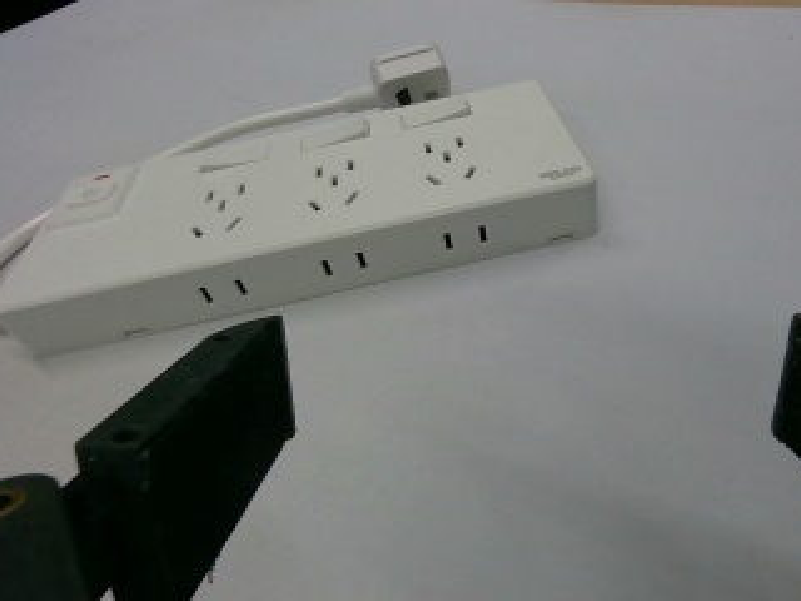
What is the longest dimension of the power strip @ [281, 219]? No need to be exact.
The physical length of the power strip @ [281, 219] comes to roughly 21 centimeters.
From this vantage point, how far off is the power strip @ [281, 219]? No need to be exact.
The power strip @ [281, 219] appears at a camera distance of 19 centimeters.
